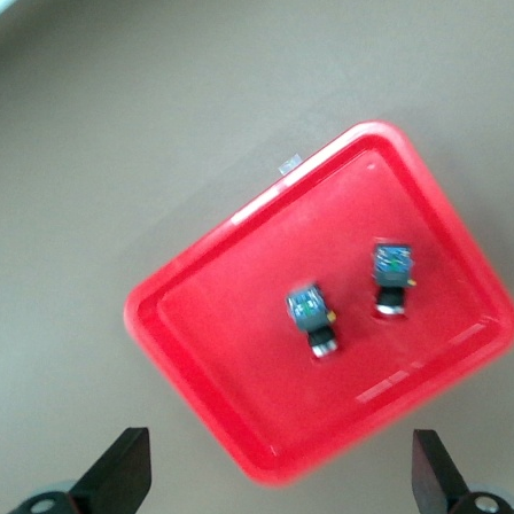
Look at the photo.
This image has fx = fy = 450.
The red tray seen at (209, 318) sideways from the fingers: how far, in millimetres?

Left: 97 mm.

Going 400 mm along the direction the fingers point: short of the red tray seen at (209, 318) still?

No.

